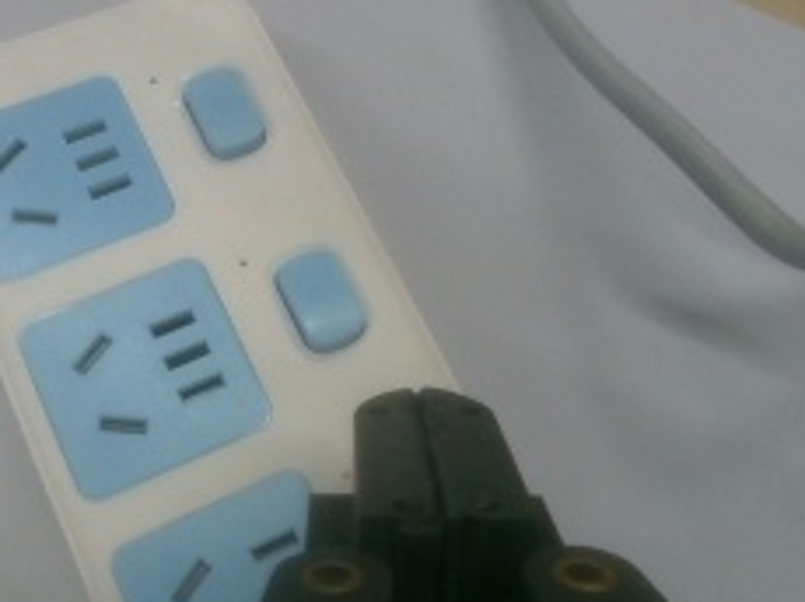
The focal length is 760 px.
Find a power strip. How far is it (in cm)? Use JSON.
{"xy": [194, 302], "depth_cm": 13.3}
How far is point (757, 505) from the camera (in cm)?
16.3
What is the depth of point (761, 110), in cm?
19.1
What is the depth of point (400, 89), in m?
0.183
